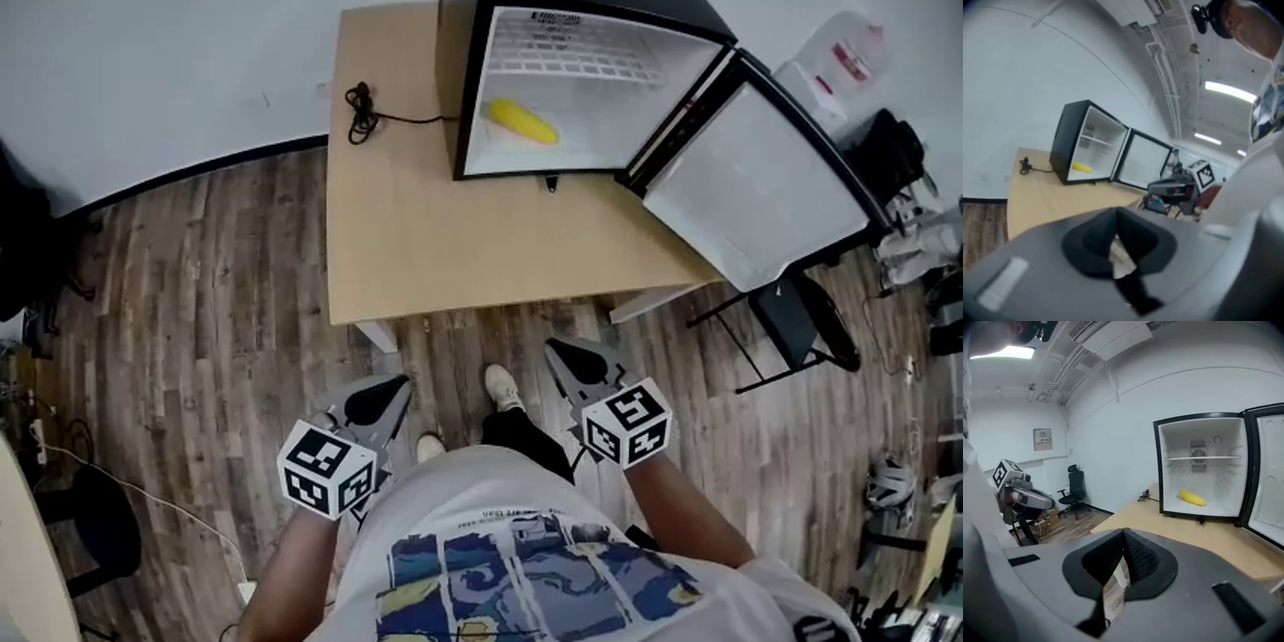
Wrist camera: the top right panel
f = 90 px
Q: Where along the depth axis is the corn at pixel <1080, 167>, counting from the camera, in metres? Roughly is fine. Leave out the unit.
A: 0.63
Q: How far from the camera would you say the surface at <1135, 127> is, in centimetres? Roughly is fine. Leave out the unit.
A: 205
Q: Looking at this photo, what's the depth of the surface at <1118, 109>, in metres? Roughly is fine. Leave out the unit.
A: 1.50
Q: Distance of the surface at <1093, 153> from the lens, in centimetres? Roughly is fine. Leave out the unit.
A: 80
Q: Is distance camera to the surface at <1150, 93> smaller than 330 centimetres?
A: Yes.
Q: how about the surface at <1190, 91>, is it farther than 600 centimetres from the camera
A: No.
